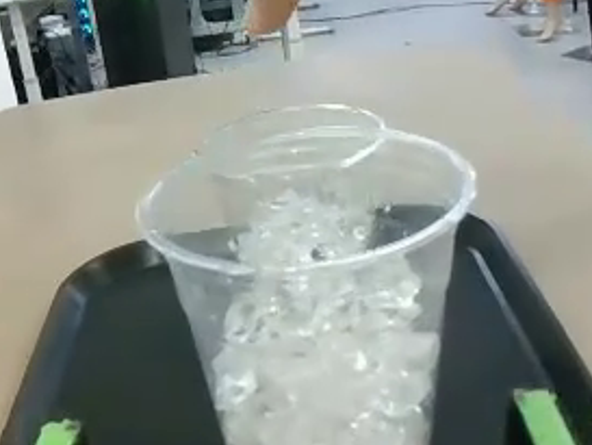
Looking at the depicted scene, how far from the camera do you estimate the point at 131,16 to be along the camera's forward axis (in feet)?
9.183

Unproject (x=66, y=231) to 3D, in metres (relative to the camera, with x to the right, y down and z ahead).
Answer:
(-0.165, 0.007, 0.553)

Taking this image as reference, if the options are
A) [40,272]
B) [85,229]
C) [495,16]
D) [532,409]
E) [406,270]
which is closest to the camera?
[532,409]

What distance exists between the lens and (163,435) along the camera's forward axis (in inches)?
13.30

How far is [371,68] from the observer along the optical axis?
79.3 centimetres

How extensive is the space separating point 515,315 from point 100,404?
0.205m

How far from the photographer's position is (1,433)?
1.109ft

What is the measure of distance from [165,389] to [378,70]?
49.3cm

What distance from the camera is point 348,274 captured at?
18.7cm

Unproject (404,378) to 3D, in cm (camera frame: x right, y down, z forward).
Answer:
(3.0, 4.3, 21.5)

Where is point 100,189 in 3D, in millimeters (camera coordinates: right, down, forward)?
(-154, -25, 611)

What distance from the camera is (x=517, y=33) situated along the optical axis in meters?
4.355

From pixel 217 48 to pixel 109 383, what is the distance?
418.4 cm

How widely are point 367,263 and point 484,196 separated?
334 mm

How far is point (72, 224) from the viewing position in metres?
0.561

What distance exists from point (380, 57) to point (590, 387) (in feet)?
1.851

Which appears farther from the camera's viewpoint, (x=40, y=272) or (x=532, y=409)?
(x=40, y=272)

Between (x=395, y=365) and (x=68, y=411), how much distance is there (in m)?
0.209

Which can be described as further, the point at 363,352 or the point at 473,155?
the point at 473,155

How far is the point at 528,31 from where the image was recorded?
172.19 inches

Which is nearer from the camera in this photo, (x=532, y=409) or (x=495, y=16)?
(x=532, y=409)

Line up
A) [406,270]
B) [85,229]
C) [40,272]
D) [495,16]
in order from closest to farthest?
[406,270] < [40,272] < [85,229] < [495,16]

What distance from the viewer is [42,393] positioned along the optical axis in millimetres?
365
